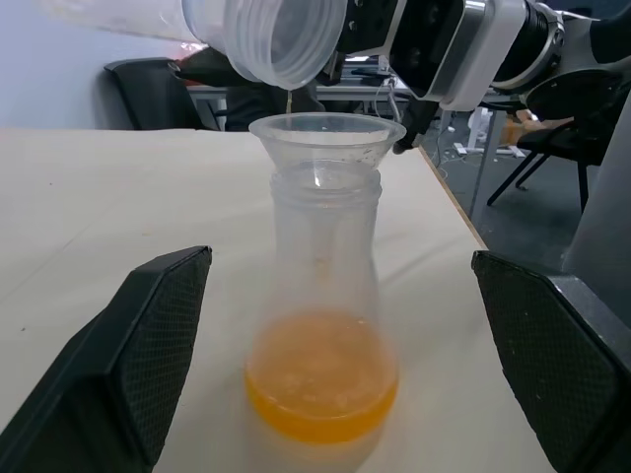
From the camera, how far is the point at [477, 68]? 6.0 in
From the camera, how far is the point at [14, 290]? 11.7 in
From the camera, how far is the point at [609, 96]? 9.9 in
From the camera, how far is the point at [132, 280]? 2.8 in
From the camera, how far is the point at [396, 266]? 13.0 in
From the camera, how far is the point at [434, 241]? 14.7 in
Estimate the camera's range to the point at [95, 89]. 34.9 in
